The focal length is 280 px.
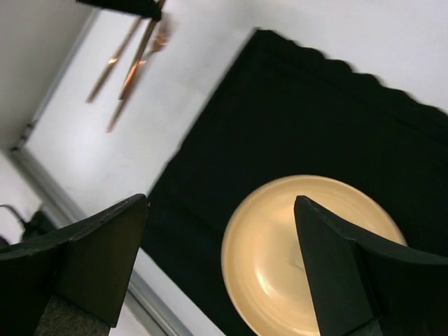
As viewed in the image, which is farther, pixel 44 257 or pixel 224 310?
pixel 224 310

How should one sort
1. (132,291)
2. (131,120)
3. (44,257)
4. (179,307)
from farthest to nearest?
(131,120), (132,291), (179,307), (44,257)

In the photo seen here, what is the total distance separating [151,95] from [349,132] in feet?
1.000

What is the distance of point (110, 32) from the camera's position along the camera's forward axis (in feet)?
1.623

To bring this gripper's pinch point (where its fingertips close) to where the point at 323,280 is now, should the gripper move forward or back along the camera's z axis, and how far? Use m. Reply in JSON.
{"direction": "back", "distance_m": 0.046}

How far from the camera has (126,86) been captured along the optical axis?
46.1 cm

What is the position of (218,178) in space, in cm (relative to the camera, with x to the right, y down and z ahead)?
(-1.6, 1.8, 37.8)

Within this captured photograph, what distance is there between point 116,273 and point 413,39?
0.381 metres

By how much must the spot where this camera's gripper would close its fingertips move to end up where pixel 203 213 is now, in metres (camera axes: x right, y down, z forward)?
(-0.031, 0.046, 0.231)

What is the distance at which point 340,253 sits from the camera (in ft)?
0.286

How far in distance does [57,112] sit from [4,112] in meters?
0.121

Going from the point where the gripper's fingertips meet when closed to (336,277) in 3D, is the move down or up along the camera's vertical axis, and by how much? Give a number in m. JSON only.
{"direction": "down", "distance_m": 0.018}

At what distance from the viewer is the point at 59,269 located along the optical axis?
76mm

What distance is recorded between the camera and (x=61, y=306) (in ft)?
0.252

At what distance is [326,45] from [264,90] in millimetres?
96

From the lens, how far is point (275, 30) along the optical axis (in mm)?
379

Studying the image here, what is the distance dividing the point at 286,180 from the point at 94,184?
0.335 meters

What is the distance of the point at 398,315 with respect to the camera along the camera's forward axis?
0.061 meters

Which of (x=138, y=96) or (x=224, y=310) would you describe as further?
(x=138, y=96)

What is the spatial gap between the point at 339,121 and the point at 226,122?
0.479 feet

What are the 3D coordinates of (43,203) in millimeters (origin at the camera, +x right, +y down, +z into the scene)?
(-346, 69, 503)

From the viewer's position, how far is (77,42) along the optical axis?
53.9cm

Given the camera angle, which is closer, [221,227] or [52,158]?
[221,227]

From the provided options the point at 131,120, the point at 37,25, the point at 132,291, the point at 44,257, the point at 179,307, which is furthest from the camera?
the point at 37,25

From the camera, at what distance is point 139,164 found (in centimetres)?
44.1

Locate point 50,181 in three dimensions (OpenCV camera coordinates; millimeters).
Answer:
(-338, 29, 512)

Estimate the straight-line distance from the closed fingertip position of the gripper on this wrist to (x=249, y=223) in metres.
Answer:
0.205
